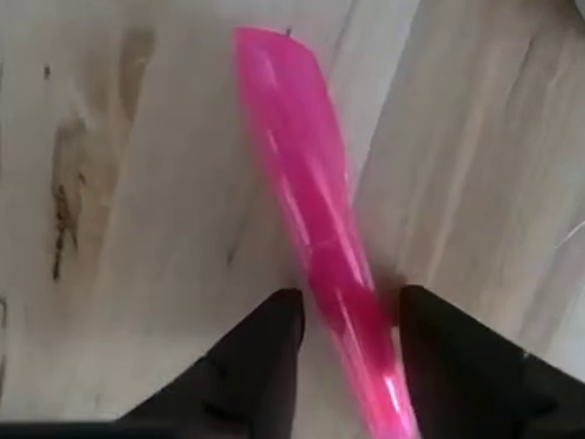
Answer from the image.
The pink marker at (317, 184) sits 4 centimetres from the gripper's fingertips.
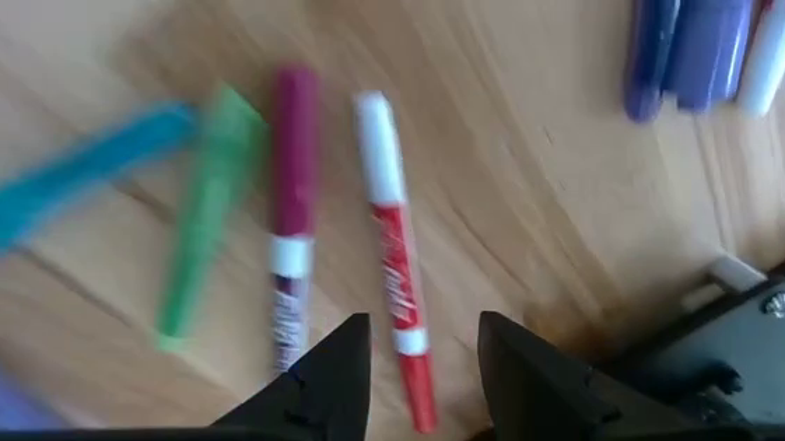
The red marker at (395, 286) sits 5 centimetres from the gripper's fingertips.
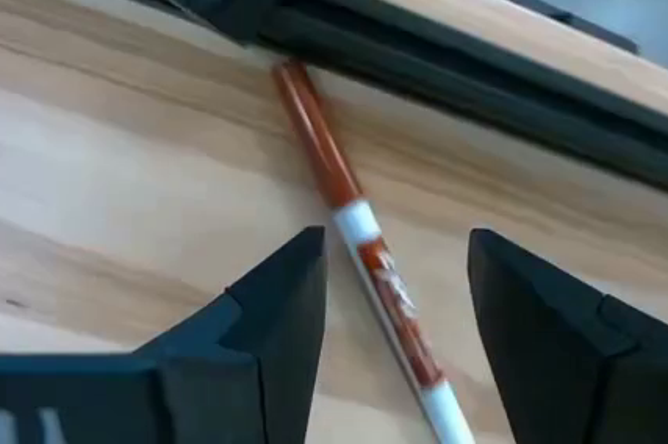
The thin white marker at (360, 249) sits 4 centimetres from the gripper's fingertips.
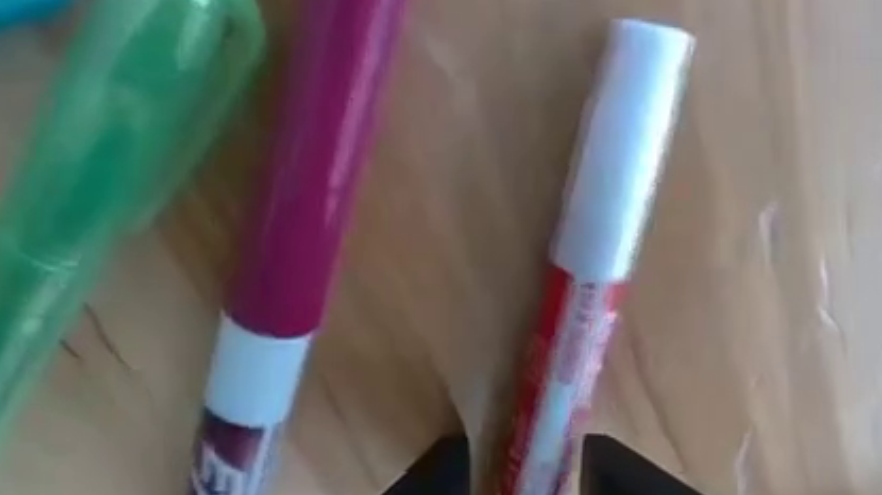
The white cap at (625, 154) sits 5 centimetres from the gripper's fingertips.
